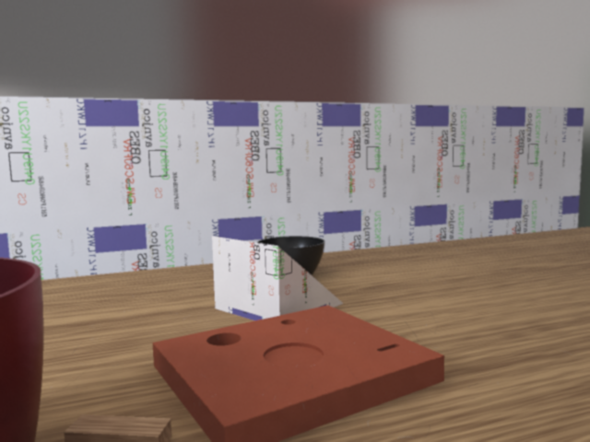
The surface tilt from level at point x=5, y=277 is 89°.
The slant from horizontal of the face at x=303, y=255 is 78°.
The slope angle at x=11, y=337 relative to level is 87°.
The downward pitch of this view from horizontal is 8°.
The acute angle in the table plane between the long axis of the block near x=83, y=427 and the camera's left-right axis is 7°.
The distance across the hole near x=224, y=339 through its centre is 1.3 inches.
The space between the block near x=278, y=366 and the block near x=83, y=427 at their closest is 0.9 inches.
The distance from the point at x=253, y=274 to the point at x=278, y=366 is 7.7 inches.
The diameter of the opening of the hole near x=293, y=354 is 2.1 inches.
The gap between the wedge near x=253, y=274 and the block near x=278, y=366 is 0.9 inches.
